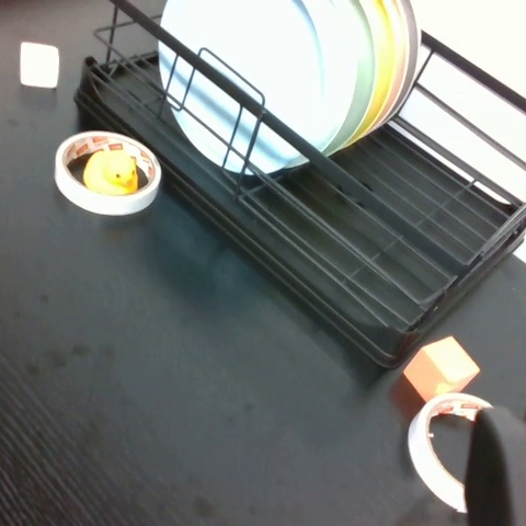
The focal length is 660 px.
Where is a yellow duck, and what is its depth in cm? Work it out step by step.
Position in the image: (111, 170)
Edges: (84, 172), (136, 172)
Span in pixels = 136 − 84 = 52 px
True span ≈ 4.4 cm
Distance from the camera = focal length × true span ÷ span in pixels = 660 × 4.4 ÷ 52 = 55.8 cm
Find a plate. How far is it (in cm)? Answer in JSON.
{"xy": [284, 46], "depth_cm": 57.3}
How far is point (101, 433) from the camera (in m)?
0.445
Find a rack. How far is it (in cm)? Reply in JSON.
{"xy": [379, 232], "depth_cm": 65.7}
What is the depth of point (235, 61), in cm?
60.5
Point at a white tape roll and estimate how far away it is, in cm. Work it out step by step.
Position in the image: (87, 143)
Edges: (55, 173), (160, 173)
Span in pixels = 160 − 55 = 105 px
True span ≈ 9.1 cm
Distance from the camera = focal length × true span ÷ span in pixels = 660 × 9.1 ÷ 105 = 57.2 cm
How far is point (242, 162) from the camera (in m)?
0.635
